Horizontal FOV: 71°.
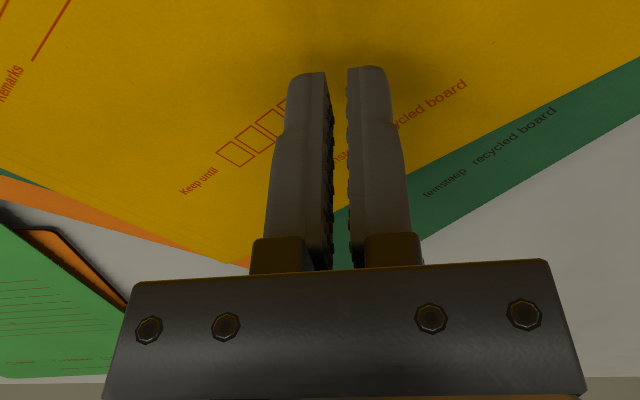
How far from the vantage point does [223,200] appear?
0.661ft

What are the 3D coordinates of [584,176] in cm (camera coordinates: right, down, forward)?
(12.5, -1.1, 21.1)

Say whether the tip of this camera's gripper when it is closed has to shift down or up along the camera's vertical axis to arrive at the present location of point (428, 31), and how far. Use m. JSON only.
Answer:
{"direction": "up", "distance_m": 0.019}

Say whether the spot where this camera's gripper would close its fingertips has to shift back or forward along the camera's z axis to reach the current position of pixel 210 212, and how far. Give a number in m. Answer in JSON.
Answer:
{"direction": "forward", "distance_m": 0.083}

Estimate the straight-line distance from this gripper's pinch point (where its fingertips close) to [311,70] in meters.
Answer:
0.021

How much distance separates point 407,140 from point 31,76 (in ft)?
0.429

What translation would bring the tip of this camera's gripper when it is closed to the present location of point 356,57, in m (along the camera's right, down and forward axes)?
(0.006, -0.014, 0.012)

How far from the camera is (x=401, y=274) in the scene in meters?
0.070

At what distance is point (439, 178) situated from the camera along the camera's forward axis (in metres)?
0.194

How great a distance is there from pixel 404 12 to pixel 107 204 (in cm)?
15.7

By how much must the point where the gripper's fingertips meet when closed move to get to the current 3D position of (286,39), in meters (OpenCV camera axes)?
(-0.016, -0.018, 0.007)

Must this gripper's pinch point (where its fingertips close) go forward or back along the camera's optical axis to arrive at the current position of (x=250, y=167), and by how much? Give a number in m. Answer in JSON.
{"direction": "forward", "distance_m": 0.056}

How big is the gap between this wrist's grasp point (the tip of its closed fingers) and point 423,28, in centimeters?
3.1

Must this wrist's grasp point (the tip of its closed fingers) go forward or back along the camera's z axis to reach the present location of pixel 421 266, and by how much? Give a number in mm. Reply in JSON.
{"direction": "back", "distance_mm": 56}

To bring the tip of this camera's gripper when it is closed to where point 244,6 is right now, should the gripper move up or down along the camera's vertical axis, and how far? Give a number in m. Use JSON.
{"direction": "up", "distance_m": 0.024}

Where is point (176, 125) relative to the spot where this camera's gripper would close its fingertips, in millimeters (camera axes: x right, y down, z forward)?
(-58, 3, 37)

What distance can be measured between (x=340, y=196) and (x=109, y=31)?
10.8cm

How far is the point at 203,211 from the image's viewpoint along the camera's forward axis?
209mm

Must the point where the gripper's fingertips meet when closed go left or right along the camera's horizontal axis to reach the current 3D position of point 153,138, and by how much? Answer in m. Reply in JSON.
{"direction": "left", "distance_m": 0.069}

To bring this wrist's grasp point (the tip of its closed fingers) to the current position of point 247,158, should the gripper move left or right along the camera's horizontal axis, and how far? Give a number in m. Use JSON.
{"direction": "left", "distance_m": 0.035}
